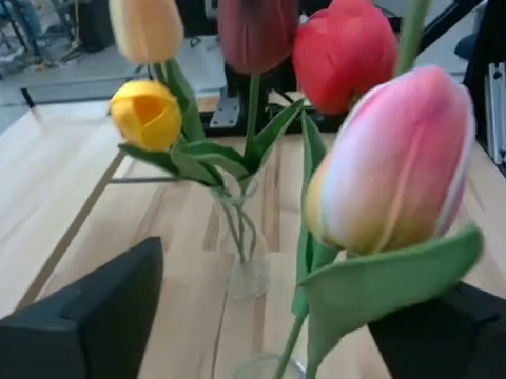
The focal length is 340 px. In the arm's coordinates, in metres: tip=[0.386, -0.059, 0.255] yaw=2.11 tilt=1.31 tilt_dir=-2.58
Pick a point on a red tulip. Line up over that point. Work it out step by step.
Red tulip: at (344, 53)
Going straight down, the gripper lands: below the picture
Gap right in the picture ~ 0.036 m
Gap up in the picture ~ 0.048 m
Picture right, in the arm's axes = (cos(yaw), sin(yaw)) = (cos(2.11), sin(2.11)) = (-0.513, 0.858)
Picture up, in the arm's axes = (-sin(yaw), cos(yaw)) = (-0.858, -0.513)
Move = gap right * picture right + gap up * picture up = 0.036 * (-0.513, 0.858) + 0.048 * (-0.858, -0.513) = (-0.060, 0.006) m
Goal = tip + move = (0.386, -0.059) + (-0.060, 0.006) = (0.326, -0.053) m
Distance to move = sqrt((-0.060)**2 + 0.006**2) = 0.060 m
Lined up to begin with (within 0.02 m)? 0.060 >= 0.02, so no
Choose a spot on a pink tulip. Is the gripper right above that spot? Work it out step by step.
Pink tulip: at (396, 158)
Going straight down, the gripper lands: below the picture
Gap right in the picture ~ 0.028 m
Gap up in the picture ~ -0.019 m (measured in the arm's xy plane; from this camera angle, the point appears above the landing spot)
Picture right, in the arm's axes = (cos(yaw), sin(yaw)) = (cos(2.11), sin(2.11)) = (-0.513, 0.858)
Picture up, in the arm's axes = (-sin(yaw), cos(yaw)) = (-0.858, -0.513)
Move = gap right * picture right + gap up * picture up = 0.028 * (-0.513, 0.858) + (-0.019) * (-0.858, -0.513) = (0.002, 0.034) m
Goal = tip + move = (0.386, -0.059) + (0.002, 0.034) = (0.388, -0.025) m
Distance to move = sqrt(0.002**2 + 0.034**2) = 0.034 m
Lined up (within 0.02 m)? 0.034 >= 0.02, so no
